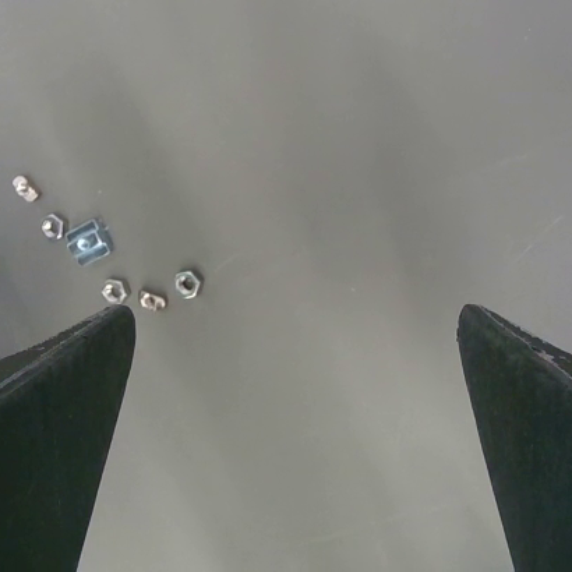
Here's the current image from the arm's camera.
- Would the NumPy slice img[:, :img.shape[1] // 2] include the hex nut at (52, 223)?
- Yes.
- Which image direction, left or right, takes a centred tool away from the small nut at (115, 292)?
- Right.
- To put the small nut at (115, 292) dead centre, is aiming the camera a bit more to the left the correct fix?
- Yes.
- If a hook dragged the hex nut at (52, 223) horizontally until it reached the nearer side edge of the picture, would it move left or right?
- Left.
